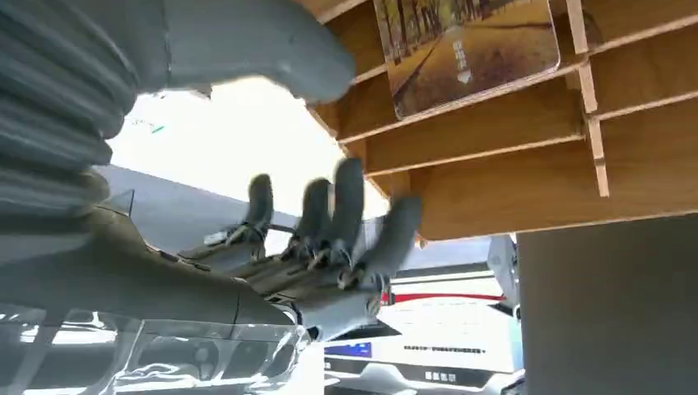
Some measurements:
depth of the card - 4.8 inches
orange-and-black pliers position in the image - No orange-and-black pliers in view
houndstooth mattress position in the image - No houndstooth mattress in view
real distance the surface at (431,234) to the surface at (163,161) - 13.1 inches
